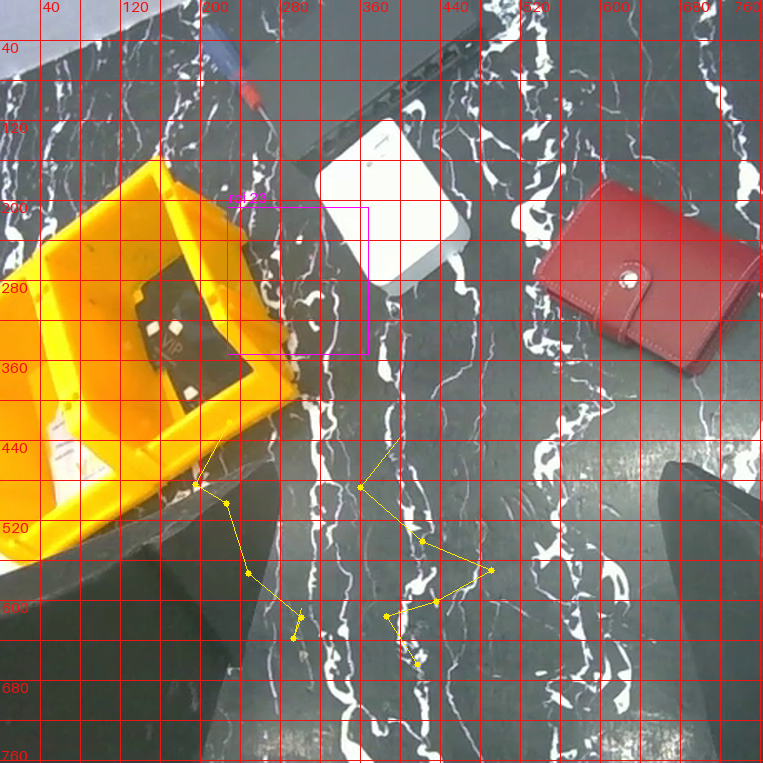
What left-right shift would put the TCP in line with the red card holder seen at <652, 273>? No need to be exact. right: 10 cm
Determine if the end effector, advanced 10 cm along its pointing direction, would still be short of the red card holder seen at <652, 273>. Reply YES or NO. YES
